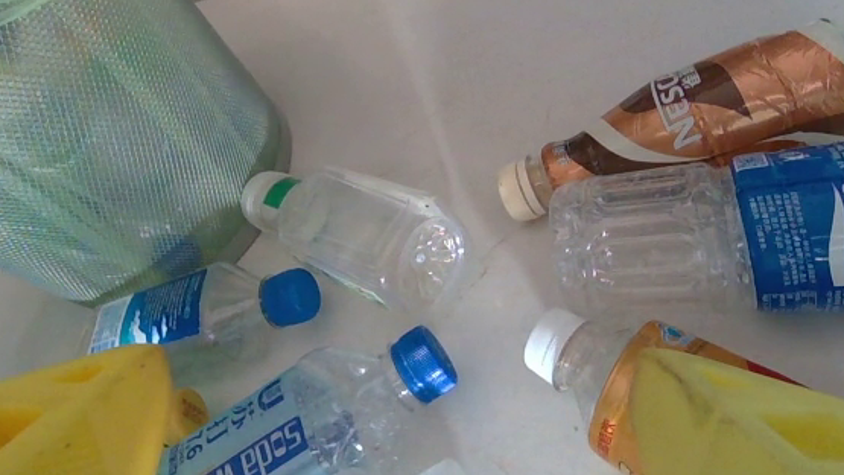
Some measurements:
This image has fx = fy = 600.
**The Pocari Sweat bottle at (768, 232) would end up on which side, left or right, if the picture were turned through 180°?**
left

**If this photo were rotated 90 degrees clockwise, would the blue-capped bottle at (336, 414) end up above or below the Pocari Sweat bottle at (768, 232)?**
above

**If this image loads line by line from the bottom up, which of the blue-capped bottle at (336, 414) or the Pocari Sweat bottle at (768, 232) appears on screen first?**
the blue-capped bottle

